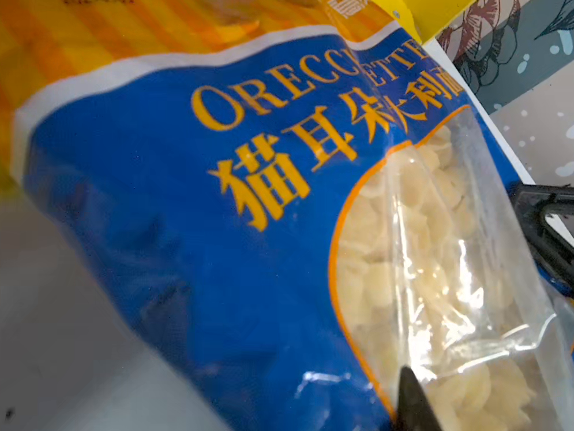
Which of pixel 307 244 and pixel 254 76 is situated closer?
pixel 307 244

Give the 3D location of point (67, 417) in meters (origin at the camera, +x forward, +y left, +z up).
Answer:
(0.167, 0.077, -0.067)

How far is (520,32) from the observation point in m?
0.416

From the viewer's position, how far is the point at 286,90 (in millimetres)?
116

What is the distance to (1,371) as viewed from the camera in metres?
0.162

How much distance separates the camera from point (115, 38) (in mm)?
107

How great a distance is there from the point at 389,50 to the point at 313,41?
0.148ft

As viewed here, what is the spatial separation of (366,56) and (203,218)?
10.6cm

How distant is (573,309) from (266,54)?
14.1 centimetres

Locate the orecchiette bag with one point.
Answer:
(188, 244)

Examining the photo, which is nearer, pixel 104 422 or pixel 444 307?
pixel 444 307

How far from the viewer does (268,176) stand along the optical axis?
0.310 ft

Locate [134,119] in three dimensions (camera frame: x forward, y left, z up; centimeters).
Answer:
(9.4, 3.4, 2.1)

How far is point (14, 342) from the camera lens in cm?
16.6

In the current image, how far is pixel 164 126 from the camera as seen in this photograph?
95mm

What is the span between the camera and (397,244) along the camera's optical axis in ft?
0.339

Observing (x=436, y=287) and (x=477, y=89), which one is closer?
(x=436, y=287)

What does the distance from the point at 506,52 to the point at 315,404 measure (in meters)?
0.509
